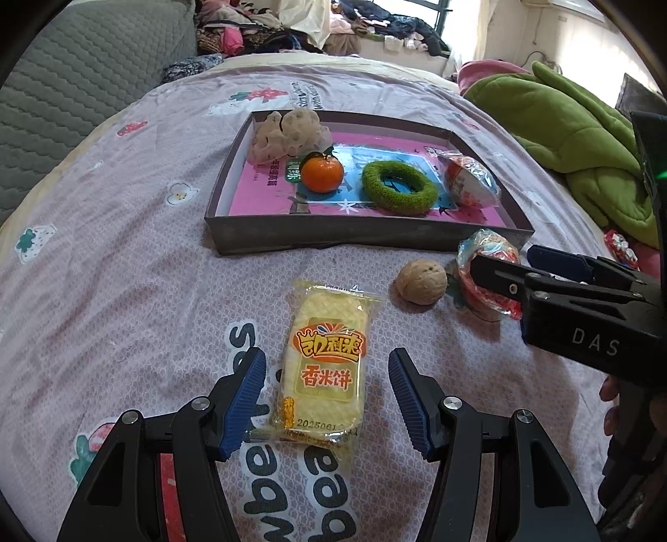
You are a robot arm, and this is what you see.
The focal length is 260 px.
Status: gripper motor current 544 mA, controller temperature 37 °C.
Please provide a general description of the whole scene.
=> The scene shows a bed with a patterned sheet, on which a shallow tray and several small items, including a packaged snack and a walnut, are arranged. Black gripper jaws with blue pads extend in from the bottom of the view, and another gripper is visible on the right. A green blanket lies on the bed, and piles of clothing are visible near a window in the background.
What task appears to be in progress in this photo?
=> Grippers appear to be picking up small items from a bed, possibly to place them in or take them out of a shallow tray.
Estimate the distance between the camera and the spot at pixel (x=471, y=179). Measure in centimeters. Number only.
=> 20.6
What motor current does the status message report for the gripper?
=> The reported gripper motor current is 544 mA.
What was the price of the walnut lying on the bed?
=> The photo cannot show its price.
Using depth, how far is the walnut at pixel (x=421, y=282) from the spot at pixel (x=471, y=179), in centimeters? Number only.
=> 14.1
